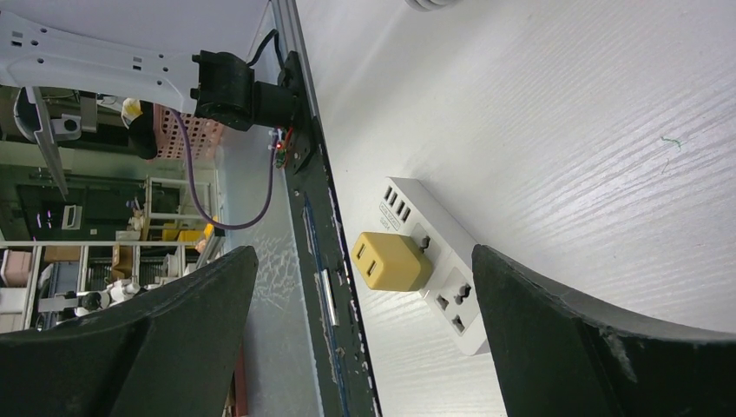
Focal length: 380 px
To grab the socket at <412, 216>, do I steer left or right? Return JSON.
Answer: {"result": "right"}
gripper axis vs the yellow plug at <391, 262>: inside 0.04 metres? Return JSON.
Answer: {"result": false}
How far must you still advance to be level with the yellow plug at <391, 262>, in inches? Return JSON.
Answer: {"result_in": 2}
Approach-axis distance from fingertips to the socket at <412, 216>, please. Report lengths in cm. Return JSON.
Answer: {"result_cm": 10}
